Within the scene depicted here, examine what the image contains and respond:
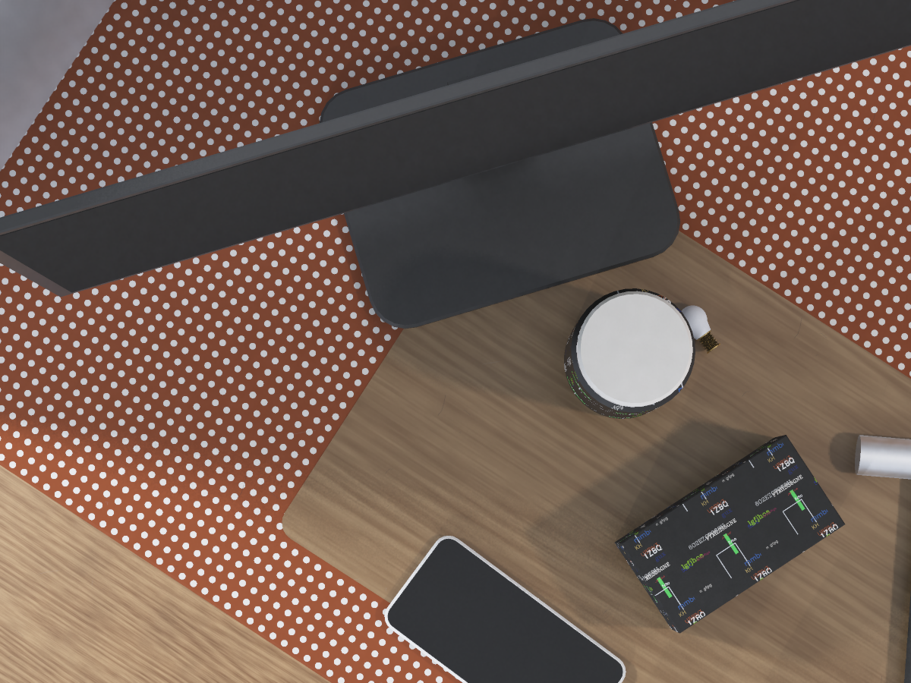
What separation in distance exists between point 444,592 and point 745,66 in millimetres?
434

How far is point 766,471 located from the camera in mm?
1908

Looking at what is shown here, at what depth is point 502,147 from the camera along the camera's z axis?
5.943 feet

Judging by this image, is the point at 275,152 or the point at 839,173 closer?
the point at 275,152

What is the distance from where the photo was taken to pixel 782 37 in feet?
5.529

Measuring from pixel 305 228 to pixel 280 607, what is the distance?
0.853ft

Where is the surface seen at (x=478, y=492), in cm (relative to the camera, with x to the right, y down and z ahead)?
(1.6, 10.3, 198.1)

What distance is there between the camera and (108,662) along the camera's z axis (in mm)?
2721

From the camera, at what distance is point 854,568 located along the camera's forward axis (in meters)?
1.978

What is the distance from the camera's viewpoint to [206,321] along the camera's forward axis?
78.29 inches

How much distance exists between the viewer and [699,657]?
1974 mm

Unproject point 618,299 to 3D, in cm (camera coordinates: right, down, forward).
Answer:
(10.3, -2.7, 184.1)

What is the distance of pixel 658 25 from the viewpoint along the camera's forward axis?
5.068 feet

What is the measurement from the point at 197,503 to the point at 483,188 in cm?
29.1

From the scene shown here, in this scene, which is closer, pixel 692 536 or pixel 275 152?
pixel 275 152

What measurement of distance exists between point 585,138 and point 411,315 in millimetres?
182
